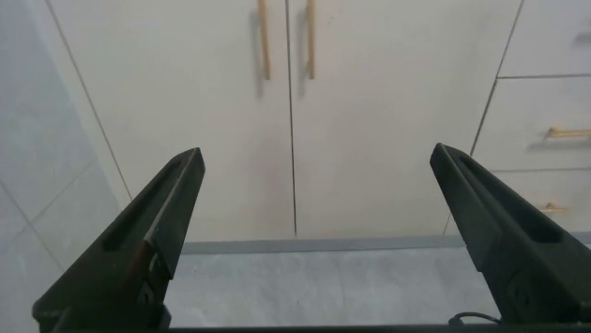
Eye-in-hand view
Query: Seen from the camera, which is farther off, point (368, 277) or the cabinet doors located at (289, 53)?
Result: point (368, 277)
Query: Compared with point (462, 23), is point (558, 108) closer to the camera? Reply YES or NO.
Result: NO
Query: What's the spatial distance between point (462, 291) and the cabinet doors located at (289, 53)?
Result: 75.3 centimetres
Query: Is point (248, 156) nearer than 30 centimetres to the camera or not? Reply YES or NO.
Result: NO
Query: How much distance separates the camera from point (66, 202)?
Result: 57.6 centimetres
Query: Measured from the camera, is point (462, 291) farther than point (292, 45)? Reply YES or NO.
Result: YES
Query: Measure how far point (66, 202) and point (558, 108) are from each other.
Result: 97.9 centimetres
